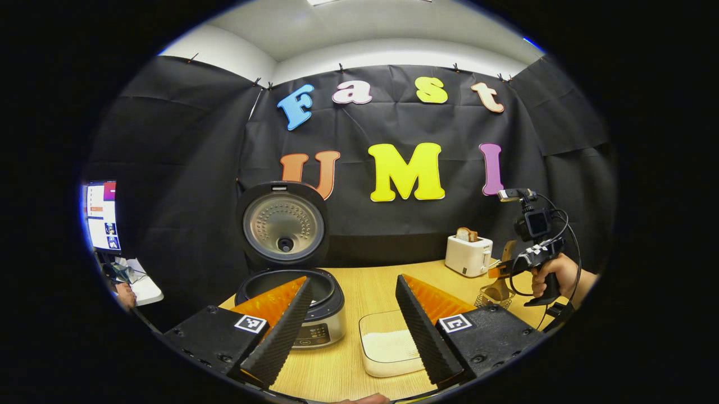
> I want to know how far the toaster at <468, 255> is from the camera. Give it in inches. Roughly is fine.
Around 21 in
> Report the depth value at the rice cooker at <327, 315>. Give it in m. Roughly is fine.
Around 0.21 m
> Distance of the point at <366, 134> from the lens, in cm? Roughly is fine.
Around 77 cm
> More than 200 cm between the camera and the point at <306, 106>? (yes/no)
No
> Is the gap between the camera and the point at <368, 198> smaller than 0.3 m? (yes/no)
No
